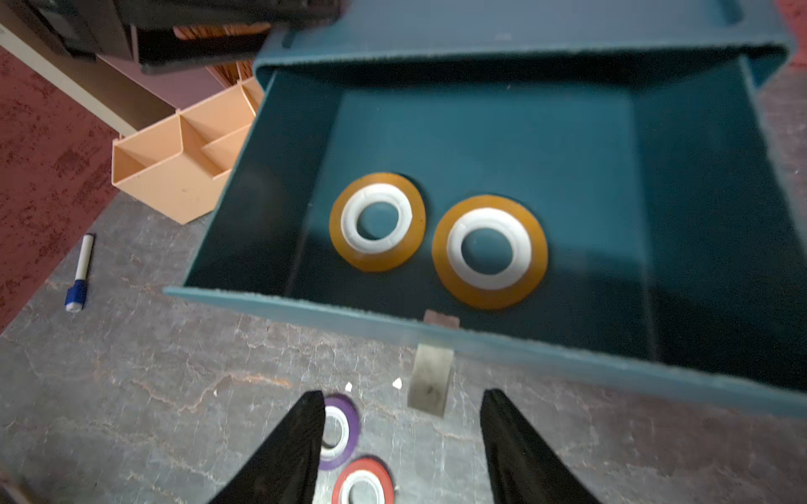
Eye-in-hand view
Taken left-right from the claw, the purple roll at <338, 429> is located 5.7 cm to the left.
Moving straight along its axis, the tool tip reaches the level of the purple roll at <338, 429> after 10.2 cm.
On the wrist cam picture, the purple roll at <338, 429> is away from where the fingers aim, vertically, by 17.3 cm down.
